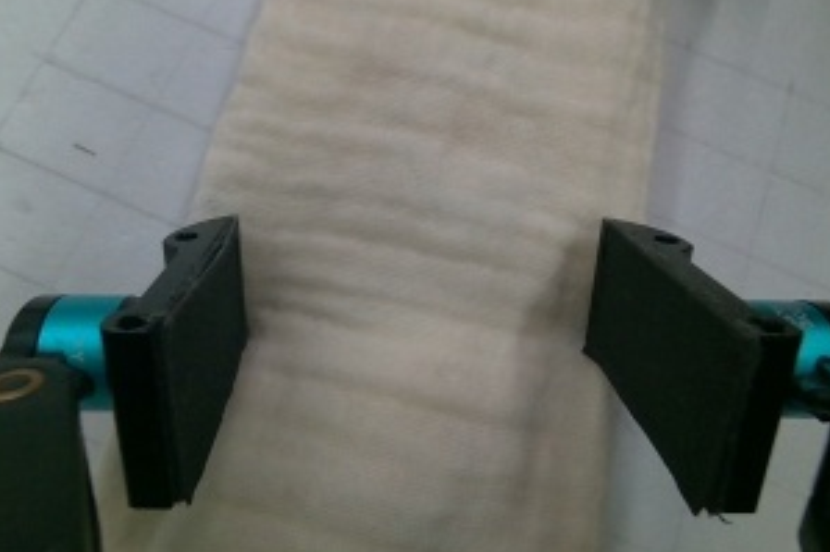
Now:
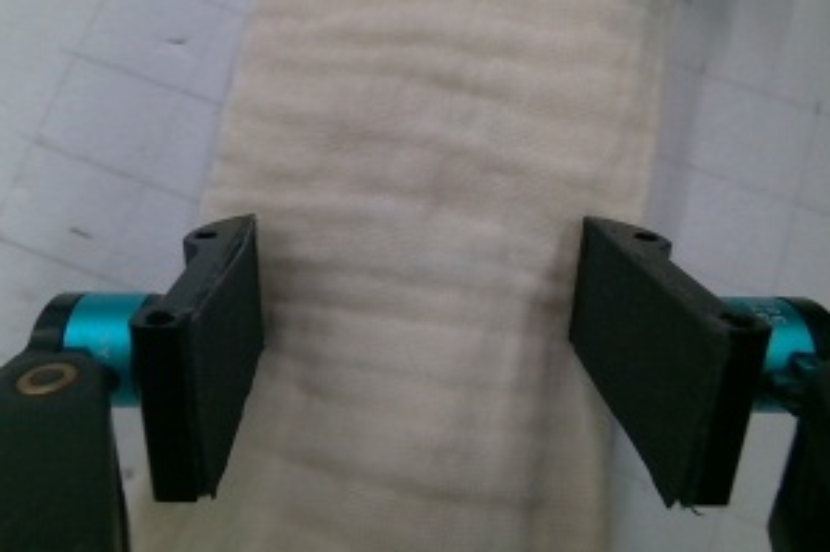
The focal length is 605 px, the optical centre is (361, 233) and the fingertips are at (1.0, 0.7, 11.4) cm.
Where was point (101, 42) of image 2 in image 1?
out of view
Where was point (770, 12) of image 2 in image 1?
out of view
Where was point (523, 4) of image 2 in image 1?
out of view
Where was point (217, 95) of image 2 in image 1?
[231, 30]
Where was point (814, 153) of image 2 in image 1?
[788, 128]
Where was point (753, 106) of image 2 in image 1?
[733, 82]
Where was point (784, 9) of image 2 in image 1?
out of view
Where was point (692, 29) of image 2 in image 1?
[681, 8]
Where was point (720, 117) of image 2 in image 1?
[703, 90]
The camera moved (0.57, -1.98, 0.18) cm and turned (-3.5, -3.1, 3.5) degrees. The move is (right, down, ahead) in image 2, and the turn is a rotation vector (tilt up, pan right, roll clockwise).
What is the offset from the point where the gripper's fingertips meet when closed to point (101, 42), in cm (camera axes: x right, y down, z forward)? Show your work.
Same point in image 1: out of view, so can't triangulate
Depth by eye: about 12.1 cm
Right of the camera = (x - centre x) * depth / focal length = (101 - 361) * 12.1 / 605 = -5.2 cm
Down from the camera = (y - centre y) * depth / focal length = (42 - 233) * 12.1 / 605 = -3.8 cm
Offset = (right, down, depth) - fingertips = (-5.2, -3.8, 12.1) - (1.0, 0.7, 11.4) = (-6.2, -4.5, 0.7) cm
Between the fingers? no
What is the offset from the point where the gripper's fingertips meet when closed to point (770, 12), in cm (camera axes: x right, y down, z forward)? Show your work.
Same point in image 1: out of view, so can't triangulate
Depth by eye: about 12.4 cm
Right of the camera = (x - centre x) * depth / focal length = (770 - 361) * 12.4 / 605 = 8.4 cm
Down from the camera = (y - centre y) * depth / focal length = (12 - 233) * 12.4 / 605 = -4.5 cm
Offset = (right, down, depth) - fingertips = (8.4, -4.5, 12.4) - (1.0, 0.7, 11.4) = (7.4, -5.2, 1.0) cm
Between the fingers? no
